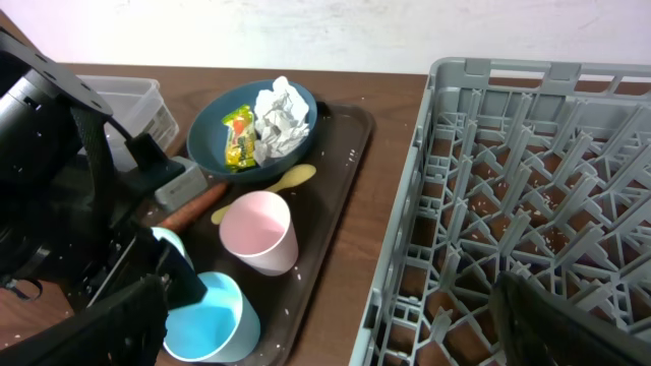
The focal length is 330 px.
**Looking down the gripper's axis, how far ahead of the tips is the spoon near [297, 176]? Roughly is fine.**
~0.36 m

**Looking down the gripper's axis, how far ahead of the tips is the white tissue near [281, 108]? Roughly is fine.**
~0.43 m

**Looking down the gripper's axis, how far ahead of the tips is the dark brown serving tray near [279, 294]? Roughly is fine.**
~0.22 m

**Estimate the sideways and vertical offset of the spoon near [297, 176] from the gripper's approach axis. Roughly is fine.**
0.04 m to the left / 0.12 m down

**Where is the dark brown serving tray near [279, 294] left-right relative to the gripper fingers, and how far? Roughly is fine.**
0.05 m to the left

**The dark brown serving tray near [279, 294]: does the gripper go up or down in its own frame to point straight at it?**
down

